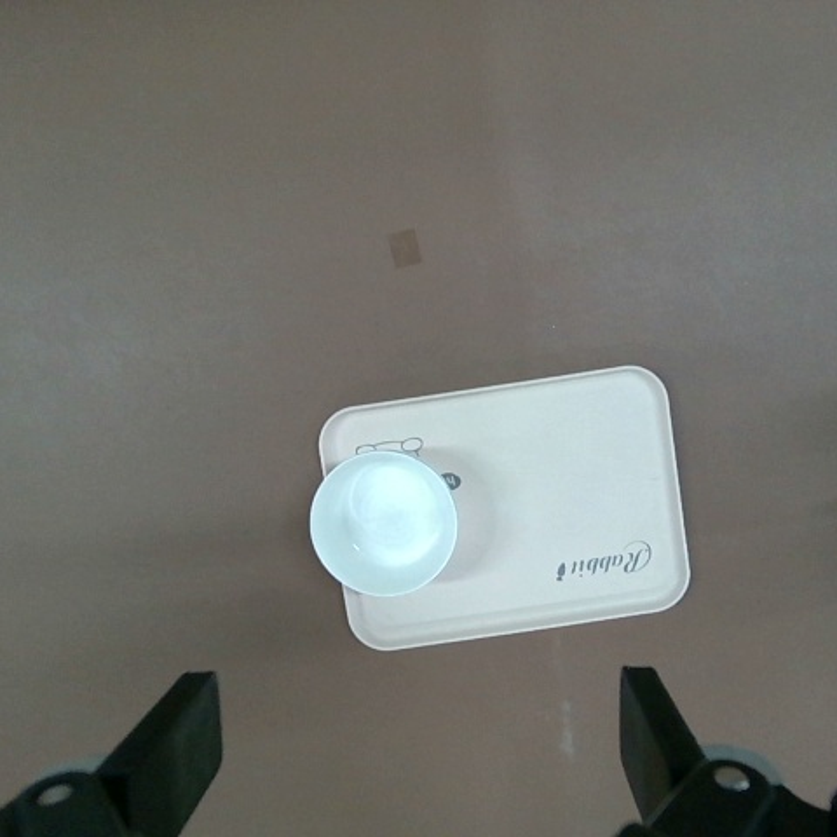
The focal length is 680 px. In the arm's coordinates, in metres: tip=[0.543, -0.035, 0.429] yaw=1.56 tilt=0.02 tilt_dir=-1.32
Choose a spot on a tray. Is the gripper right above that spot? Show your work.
Tray: at (558, 466)
Where the gripper would land: (466, 450)
Gap right in the picture ≈ 0.081 m
Gap up in the picture ≈ -0.015 m
Picture right, in the arm's axes = (cos(yaw), sin(yaw)) = (cos(1.56), sin(1.56)) = (0.011, 1.000)
Picture up, in the arm's axes = (-sin(yaw), cos(yaw)) = (-1.000, 0.011)
Move = gap right × picture right + gap up × picture up = 0.081 × (0.011, 1.000) + (-0.015) × (-1.000, 0.011) = (0.016, 0.081) m
Goal = tip + move = (0.543, -0.035) + (0.016, 0.081) = (0.559, 0.046) m
Length of the move = √(0.016² + 0.081²) = 0.083 m
Lined up (within 0.02 m)? 0.083 ≥ 0.02, so no
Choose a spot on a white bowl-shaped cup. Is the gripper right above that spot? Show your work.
White bowl-shaped cup: at (384, 510)
Where the gripper would land: (466, 450)
Gap right in the picture ≈ -0.070 m
Gap up in the picture ≈ -0.049 m
Picture right, in the arm's axes = (cos(yaw), sin(yaw)) = (cos(1.56), sin(1.56)) = (0.011, 1.000)
Picture up, in the arm's axes = (-sin(yaw), cos(yaw)) = (-1.000, 0.011)
Move = gap right × picture right + gap up × picture up = -0.070 × (0.011, 1.000) + (-0.049) × (-1.000, 0.011) = (0.048, -0.071) m
Goal = tip + move = (0.543, -0.035) + (0.048, -0.071) = (0.591, -0.106) m
Length of the move = √(0.048² + (-0.071)²) = 0.086 m
Lined up (within 0.02 m)? 0.086 ≥ 0.02, so no
